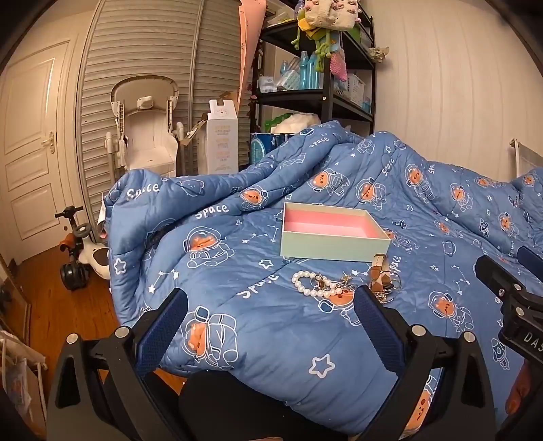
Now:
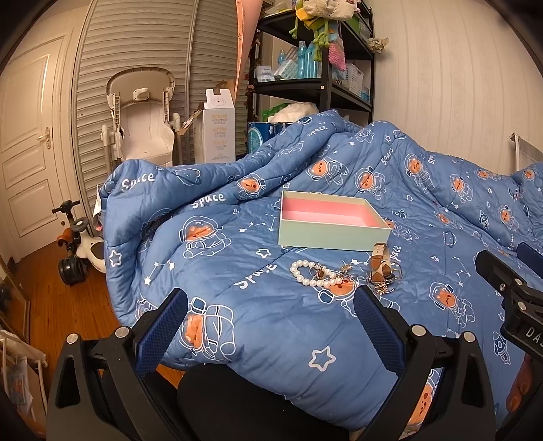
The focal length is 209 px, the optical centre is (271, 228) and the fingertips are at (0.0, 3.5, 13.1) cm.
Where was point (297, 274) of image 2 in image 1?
[298, 284]
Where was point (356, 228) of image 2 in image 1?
[356, 239]
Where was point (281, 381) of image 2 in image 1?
[281, 388]
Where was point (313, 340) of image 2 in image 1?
[312, 348]
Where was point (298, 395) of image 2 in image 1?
[298, 401]
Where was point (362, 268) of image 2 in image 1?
[362, 278]
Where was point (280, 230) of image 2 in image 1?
[282, 241]
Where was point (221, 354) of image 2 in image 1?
[224, 361]
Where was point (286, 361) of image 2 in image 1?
[287, 368]
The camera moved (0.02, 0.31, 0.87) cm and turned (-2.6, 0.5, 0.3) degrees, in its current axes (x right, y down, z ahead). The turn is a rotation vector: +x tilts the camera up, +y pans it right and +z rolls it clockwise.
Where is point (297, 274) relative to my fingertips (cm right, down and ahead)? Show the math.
In image 1: (298, 284)
Lens distortion: small
Corrected for the turn = (298, 284) rotated by (2.6, -0.5, -0.3) degrees = (296, 274)
Parallax in x = 296 - 297 = -1 px, too small to triangulate
Depth ≈ 28.0 cm
Right of the camera ≈ 3.6 cm
Down from the camera ≈ 6.3 cm
From the fingertips = (right, down, depth) - fingertips = (3.6, 6.3, 28.0) - (0.0, 3.5, 13.1) = (3.6, 2.8, 14.9) cm
Between the fingers? no
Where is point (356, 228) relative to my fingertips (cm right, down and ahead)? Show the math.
In image 1: (356, 239)
Lens distortion: small
Corrected for the turn = (356, 239) rotated by (2.6, -0.5, -0.3) degrees = (354, 229)
Parallax in x = 354 - 356 = -2 px, too small to triangulate
Depth ≈ 32.6 cm
Right of the camera ≈ 14.1 cm
Down from the camera ≈ 0.0 cm
From the fingertips = (right, down, depth) - fingertips = (14.1, 0.0, 32.6) - (0.0, 3.5, 13.1) = (14.1, -3.5, 19.5) cm
Between the fingers? no
